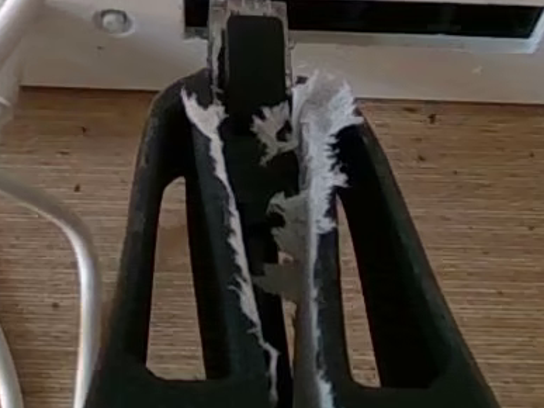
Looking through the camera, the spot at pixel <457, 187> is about 153 mm away.
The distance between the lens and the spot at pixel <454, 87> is 158 mm.
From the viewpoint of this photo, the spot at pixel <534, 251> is 147 mm away.
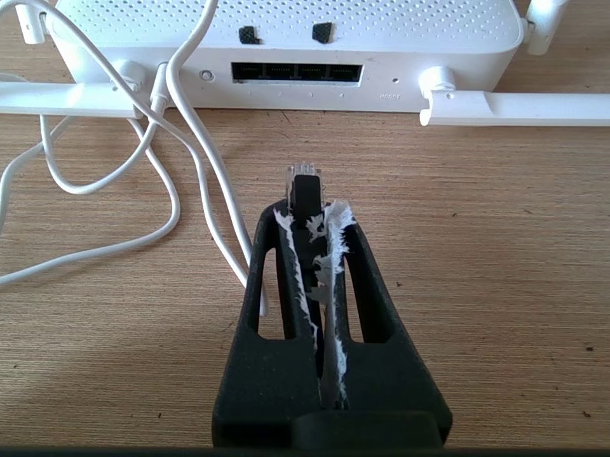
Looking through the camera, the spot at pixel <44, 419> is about 121 mm away.
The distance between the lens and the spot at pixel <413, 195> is 174 mm.
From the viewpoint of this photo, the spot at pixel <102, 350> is 131 mm away.
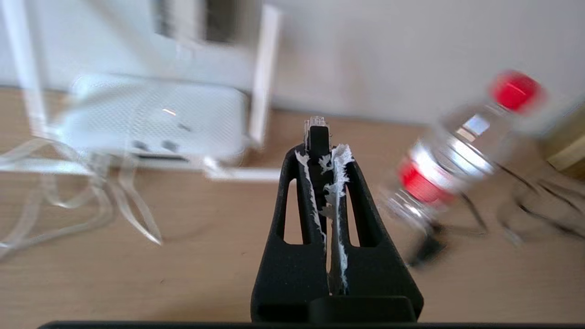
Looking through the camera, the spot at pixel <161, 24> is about 340 mm away.
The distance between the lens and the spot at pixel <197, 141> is 344 mm.
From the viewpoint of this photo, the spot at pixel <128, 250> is 284 mm away.
